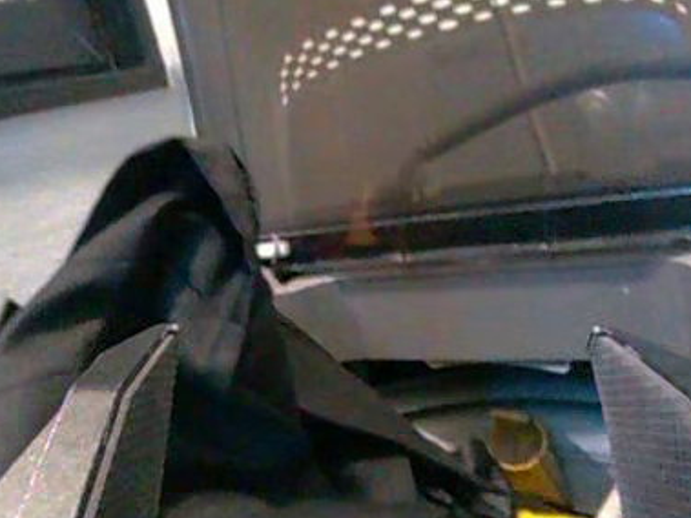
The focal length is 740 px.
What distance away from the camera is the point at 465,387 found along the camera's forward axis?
1.746ft

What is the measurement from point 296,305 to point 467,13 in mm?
239

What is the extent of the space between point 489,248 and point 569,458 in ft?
0.482

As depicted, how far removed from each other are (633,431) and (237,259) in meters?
0.220

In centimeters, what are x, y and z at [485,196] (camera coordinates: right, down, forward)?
(9.2, -4.2, 49.0)

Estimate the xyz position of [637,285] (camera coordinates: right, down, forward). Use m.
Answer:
(0.162, 0.014, 0.419)

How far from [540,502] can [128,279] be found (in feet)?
1.038

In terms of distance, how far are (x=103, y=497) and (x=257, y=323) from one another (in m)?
0.230

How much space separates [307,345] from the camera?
0.373 metres

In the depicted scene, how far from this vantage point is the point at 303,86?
540mm

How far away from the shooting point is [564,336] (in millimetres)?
452

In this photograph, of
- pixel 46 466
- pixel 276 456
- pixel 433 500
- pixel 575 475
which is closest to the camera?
pixel 46 466

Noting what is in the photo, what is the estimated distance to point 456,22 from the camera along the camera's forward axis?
468 millimetres

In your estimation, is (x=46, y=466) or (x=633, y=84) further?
(x=633, y=84)

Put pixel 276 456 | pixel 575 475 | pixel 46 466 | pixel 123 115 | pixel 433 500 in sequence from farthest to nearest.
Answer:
pixel 123 115
pixel 575 475
pixel 433 500
pixel 276 456
pixel 46 466

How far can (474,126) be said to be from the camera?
482 millimetres

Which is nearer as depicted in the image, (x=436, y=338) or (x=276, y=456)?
(x=276, y=456)

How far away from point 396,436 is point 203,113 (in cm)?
33.2

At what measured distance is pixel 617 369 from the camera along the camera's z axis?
107 mm

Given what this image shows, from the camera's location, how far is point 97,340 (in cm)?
26.4

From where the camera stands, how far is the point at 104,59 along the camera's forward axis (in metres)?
0.750

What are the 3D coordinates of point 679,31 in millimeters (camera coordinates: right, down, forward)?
(182, -124, 408)

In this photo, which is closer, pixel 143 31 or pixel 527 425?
pixel 527 425
